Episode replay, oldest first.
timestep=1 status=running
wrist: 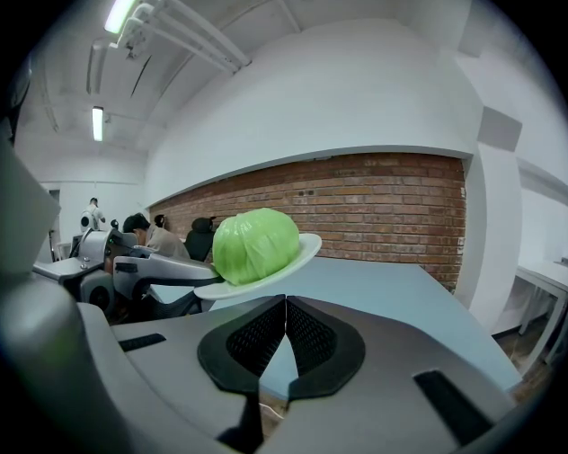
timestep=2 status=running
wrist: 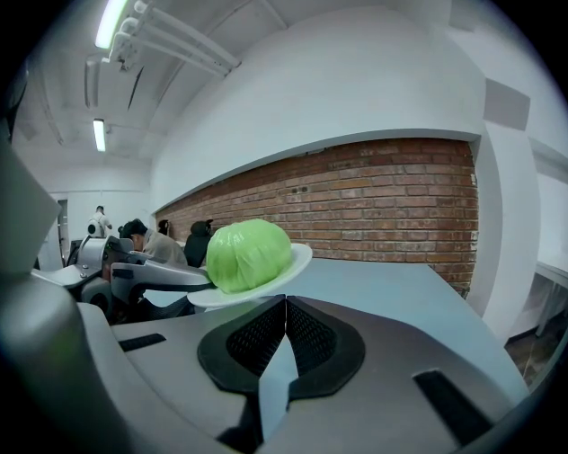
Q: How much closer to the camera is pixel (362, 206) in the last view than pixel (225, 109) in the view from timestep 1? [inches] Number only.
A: 14.7
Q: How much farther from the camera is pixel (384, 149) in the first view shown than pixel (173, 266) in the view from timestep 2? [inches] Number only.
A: 19.2
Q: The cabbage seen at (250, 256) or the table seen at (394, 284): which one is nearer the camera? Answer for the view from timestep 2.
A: cabbage
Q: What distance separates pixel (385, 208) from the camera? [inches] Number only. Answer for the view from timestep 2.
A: 23.8
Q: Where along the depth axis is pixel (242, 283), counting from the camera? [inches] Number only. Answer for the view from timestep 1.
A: 3.7
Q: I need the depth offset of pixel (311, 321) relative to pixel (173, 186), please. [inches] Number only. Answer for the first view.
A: -59.6
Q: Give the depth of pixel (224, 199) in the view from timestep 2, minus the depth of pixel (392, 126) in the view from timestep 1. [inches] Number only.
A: 28.5
